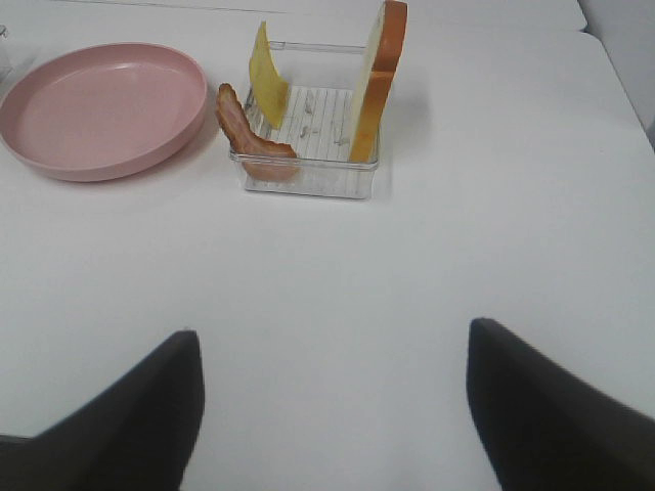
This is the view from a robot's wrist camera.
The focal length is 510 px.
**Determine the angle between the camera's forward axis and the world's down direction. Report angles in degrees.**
~38 deg

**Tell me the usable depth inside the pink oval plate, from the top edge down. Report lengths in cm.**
~2.2 cm

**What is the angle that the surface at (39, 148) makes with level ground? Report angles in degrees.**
~15 deg

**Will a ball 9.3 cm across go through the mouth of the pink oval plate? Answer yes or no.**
yes

